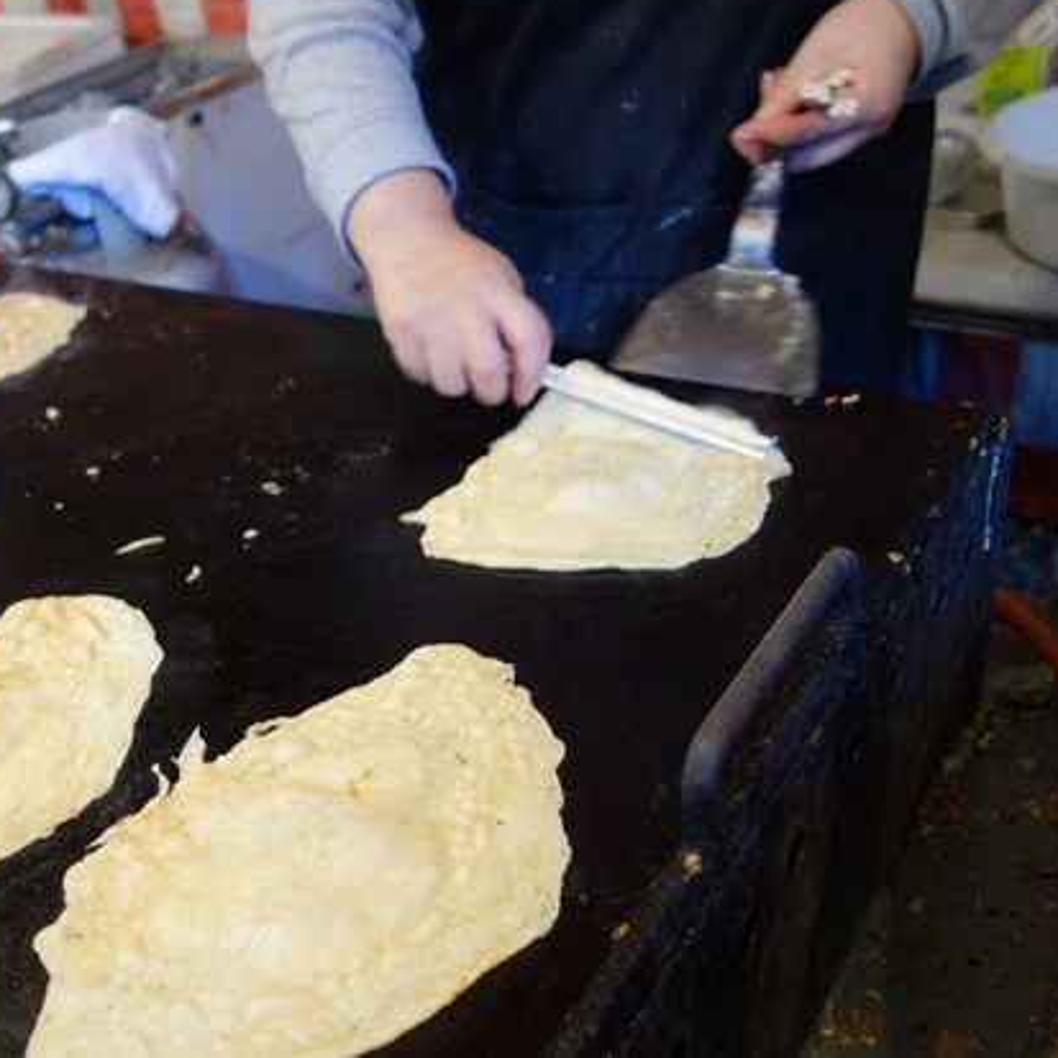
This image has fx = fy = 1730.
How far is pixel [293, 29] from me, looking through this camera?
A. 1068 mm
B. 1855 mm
A. 1068 mm
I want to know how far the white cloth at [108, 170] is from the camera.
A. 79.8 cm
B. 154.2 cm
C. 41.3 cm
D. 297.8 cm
B. 154.2 cm
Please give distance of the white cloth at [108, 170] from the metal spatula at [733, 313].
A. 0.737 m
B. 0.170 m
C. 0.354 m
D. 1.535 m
A. 0.737 m
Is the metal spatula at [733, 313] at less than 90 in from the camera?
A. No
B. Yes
B. Yes
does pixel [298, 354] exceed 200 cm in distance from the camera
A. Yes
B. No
B. No
